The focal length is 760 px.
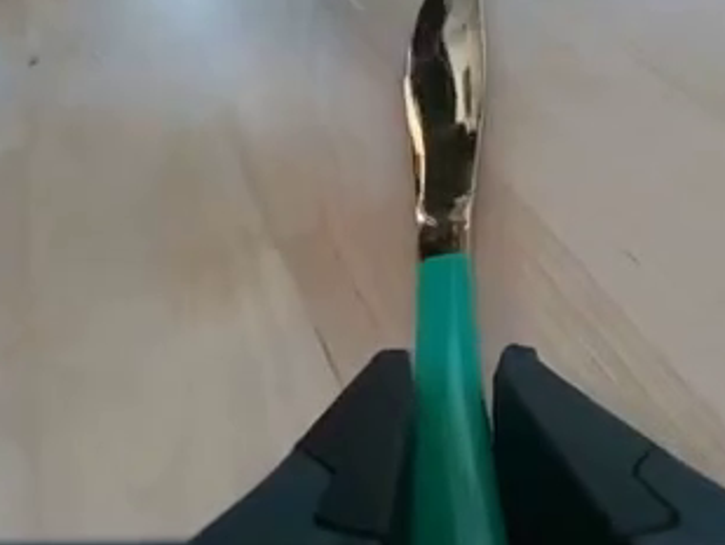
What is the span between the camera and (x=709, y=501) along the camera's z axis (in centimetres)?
6.2

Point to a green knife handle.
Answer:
(456, 365)

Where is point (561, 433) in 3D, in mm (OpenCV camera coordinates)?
(20, 16, 77)

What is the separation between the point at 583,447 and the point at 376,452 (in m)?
0.020

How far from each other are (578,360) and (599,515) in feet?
0.220

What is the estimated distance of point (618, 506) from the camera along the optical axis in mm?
63

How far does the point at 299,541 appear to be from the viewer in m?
0.057

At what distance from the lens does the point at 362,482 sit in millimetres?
66

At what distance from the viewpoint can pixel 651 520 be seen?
2.37 inches

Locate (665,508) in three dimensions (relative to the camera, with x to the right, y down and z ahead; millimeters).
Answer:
(25, 19, 62)

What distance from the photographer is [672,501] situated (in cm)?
6.3

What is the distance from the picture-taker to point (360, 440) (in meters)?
0.074

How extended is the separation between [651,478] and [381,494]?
2.4cm

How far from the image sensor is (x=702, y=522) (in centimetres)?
5.9
